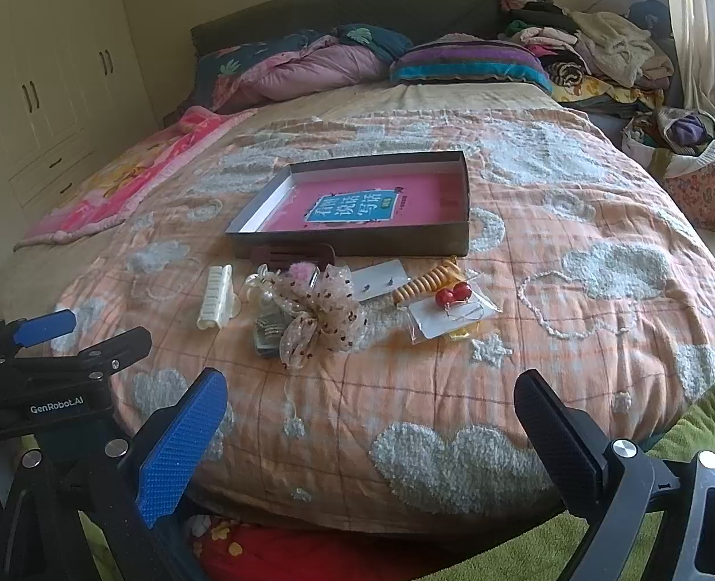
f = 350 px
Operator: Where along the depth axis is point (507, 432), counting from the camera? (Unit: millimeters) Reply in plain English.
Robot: Measured from the camera, point (507, 432) is 236 millimeters away.
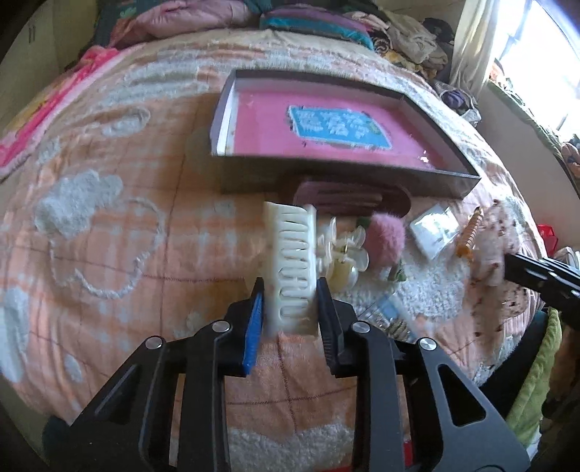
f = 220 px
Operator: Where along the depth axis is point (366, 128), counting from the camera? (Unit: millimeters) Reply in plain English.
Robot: Measured from the camera, point (366, 128) is 259 millimeters away.
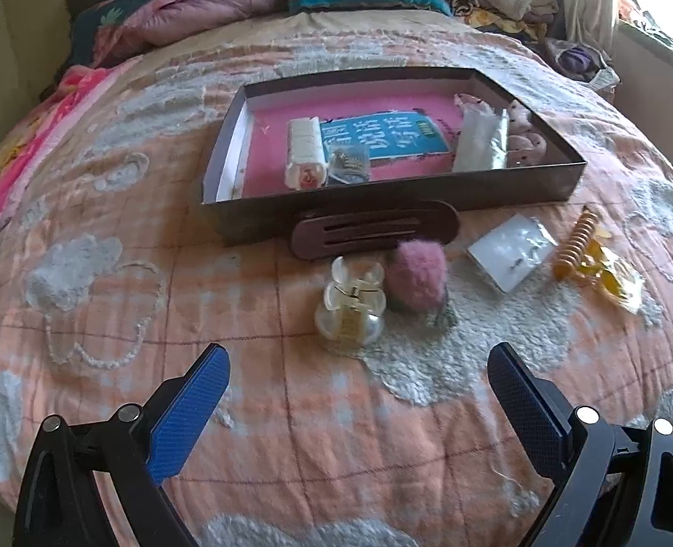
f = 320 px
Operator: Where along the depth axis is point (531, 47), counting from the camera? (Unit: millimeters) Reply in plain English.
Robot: Measured from the camera, point (531, 47) is 1086 millimeters away.
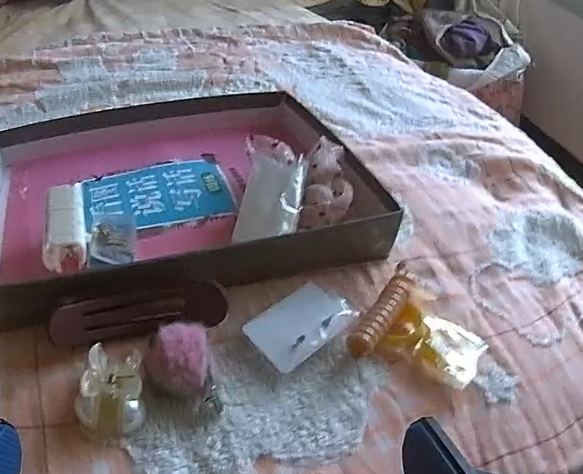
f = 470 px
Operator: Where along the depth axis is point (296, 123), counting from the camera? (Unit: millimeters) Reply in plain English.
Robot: Measured from the camera, point (296, 123) is 472 millimeters away.
